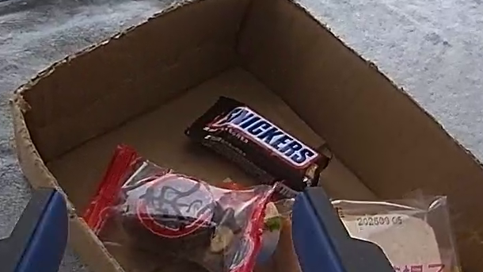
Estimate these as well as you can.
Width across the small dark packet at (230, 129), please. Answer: approx. 29 mm
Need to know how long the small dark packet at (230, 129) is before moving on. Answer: approx. 72 mm
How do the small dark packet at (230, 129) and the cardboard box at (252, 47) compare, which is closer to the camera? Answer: the small dark packet
